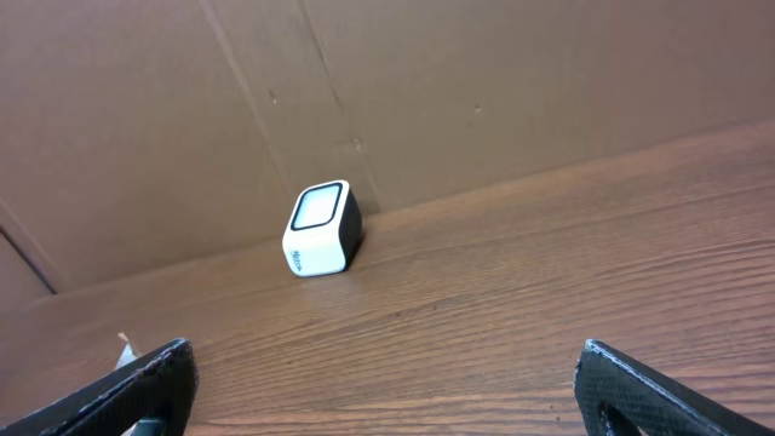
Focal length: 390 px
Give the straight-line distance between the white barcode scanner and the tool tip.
16.8 inches
